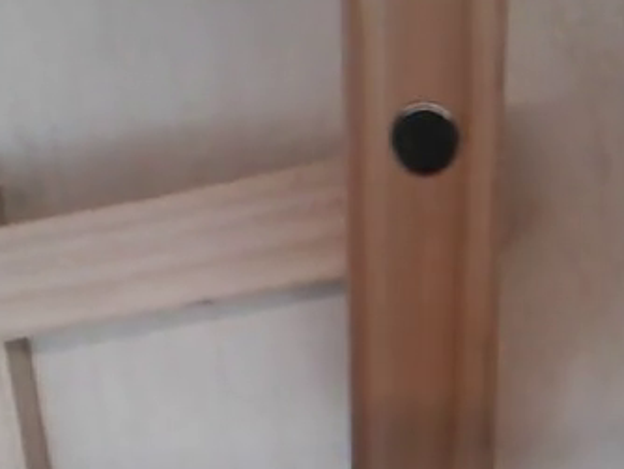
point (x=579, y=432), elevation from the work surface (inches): 0
